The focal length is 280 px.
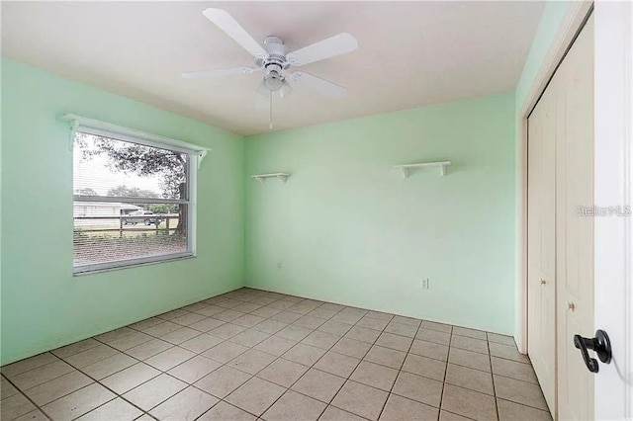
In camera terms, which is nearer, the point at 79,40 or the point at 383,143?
the point at 79,40

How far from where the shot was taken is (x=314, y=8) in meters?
1.68

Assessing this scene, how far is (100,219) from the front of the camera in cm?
291

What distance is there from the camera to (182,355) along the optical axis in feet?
8.05

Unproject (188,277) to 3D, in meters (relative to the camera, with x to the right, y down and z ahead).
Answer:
(-1.69, 0.88, 3.73)

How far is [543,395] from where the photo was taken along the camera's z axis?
6.21 ft

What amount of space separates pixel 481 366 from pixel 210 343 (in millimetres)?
2365

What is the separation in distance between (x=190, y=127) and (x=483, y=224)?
12.2ft

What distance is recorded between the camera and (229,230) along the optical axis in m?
4.38

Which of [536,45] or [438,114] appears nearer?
[536,45]

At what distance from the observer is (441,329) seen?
3.01 m

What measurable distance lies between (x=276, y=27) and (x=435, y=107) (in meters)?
2.09

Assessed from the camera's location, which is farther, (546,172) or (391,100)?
(391,100)

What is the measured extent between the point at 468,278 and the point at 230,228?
129 inches

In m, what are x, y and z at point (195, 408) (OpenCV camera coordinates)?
(-0.76, 1.25, 1.79)

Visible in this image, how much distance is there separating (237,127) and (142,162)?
1.39 metres

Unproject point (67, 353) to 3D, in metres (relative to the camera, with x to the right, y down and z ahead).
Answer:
(-2.16, 1.24, 2.46)

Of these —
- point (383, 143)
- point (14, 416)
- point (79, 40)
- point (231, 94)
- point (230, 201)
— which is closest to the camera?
point (14, 416)

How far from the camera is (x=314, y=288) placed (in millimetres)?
4016

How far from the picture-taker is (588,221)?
1.21m

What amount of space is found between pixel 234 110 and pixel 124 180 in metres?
1.46

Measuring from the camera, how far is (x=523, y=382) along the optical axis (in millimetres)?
2055

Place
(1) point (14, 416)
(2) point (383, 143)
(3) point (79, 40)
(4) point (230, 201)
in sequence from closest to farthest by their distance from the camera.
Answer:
(1) point (14, 416) → (3) point (79, 40) → (2) point (383, 143) → (4) point (230, 201)
